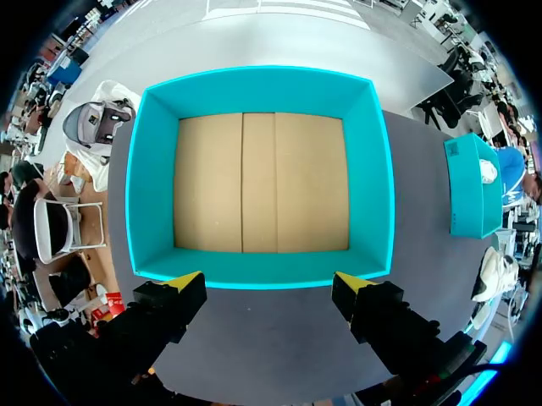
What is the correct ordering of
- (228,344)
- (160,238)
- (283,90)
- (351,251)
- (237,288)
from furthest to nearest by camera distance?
(228,344), (351,251), (160,238), (283,90), (237,288)

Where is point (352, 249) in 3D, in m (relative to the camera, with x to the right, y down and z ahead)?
(0.163, 0.083, 0.316)

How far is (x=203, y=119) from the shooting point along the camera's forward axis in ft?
1.076

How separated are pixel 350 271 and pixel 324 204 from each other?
15.1cm

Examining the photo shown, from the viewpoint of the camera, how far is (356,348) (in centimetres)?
34.2

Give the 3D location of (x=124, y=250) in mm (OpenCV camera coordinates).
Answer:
(-368, 110, 334)

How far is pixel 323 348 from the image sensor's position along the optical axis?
34.1cm

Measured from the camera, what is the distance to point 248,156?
0.330 meters

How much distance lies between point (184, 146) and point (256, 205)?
0.197 metres

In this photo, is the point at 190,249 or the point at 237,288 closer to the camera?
the point at 237,288

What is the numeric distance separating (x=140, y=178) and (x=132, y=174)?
2.0 centimetres

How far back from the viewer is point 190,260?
27.2 cm

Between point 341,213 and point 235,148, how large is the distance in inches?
9.61

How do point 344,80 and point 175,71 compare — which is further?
point 175,71

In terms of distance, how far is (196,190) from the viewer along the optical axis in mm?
330

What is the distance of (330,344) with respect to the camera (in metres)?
0.341

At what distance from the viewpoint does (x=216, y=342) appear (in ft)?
1.110

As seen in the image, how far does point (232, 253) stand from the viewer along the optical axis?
32.4 centimetres

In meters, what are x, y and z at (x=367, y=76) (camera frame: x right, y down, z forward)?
(0.336, -0.445, 0.417)

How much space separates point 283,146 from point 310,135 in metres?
0.061

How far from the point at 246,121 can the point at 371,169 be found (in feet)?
0.824

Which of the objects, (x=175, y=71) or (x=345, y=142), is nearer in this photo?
(x=345, y=142)

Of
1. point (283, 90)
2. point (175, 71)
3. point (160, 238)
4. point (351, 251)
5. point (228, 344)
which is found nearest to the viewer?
point (283, 90)
